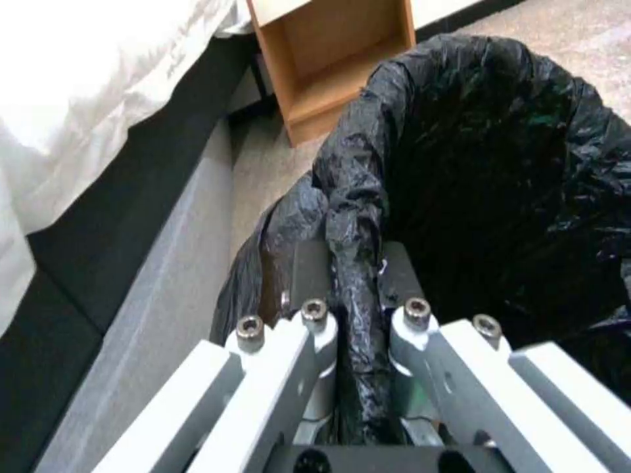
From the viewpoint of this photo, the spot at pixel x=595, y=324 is 7.8 inches away.
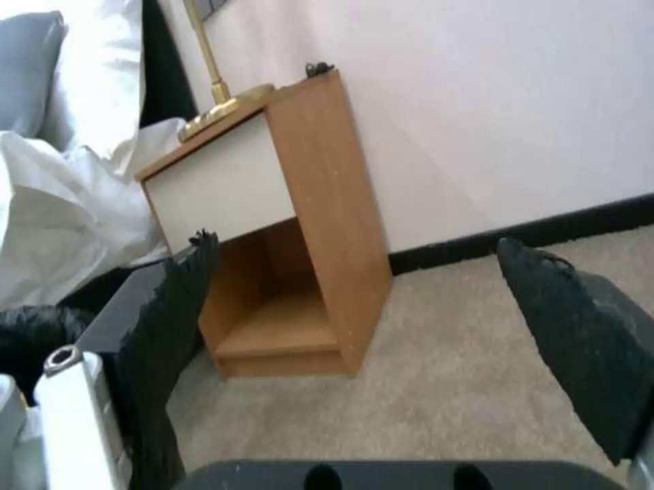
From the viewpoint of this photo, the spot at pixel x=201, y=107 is 40.8 inches away.
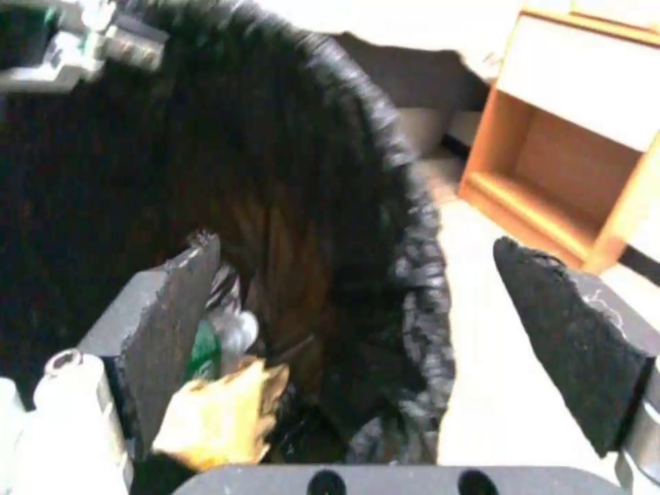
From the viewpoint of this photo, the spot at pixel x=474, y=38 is 33.5 inches away.
